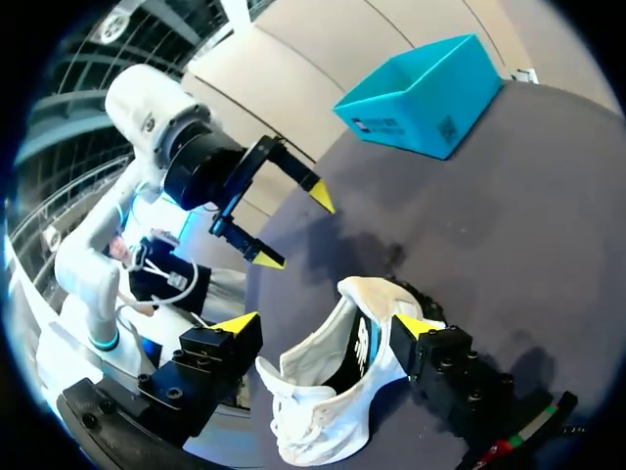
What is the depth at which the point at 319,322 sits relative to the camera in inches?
13.24

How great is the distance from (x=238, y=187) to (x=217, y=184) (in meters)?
0.025

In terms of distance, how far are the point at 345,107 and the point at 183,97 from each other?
39.0cm

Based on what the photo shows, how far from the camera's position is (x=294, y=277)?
0.472 m

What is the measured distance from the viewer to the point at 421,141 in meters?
0.313

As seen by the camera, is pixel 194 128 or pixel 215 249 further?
pixel 215 249

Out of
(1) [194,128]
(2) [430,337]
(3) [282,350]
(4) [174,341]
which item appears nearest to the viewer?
(2) [430,337]

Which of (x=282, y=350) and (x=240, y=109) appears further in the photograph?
(x=240, y=109)

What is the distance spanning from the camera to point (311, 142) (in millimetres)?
1471

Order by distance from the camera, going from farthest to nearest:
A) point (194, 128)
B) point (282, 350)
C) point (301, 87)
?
1. point (301, 87)
2. point (282, 350)
3. point (194, 128)

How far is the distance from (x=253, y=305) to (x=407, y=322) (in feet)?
1.850

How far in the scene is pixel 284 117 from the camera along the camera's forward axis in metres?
1.315

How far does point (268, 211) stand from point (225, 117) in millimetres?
963

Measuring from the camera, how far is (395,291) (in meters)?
0.170

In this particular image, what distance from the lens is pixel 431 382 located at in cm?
5.4

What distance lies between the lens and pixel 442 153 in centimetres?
29.1

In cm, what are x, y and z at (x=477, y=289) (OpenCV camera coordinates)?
(16.5, 5.3, 17.6)

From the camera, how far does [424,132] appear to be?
27.8cm

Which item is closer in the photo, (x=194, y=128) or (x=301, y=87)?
(x=194, y=128)

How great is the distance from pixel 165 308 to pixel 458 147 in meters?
3.116

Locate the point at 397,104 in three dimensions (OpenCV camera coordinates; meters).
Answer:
(0.112, -0.215, 0.259)

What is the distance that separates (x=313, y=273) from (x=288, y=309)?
10.0 cm

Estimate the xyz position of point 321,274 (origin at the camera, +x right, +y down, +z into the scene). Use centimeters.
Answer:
(-1.1, 6.7, 40.4)
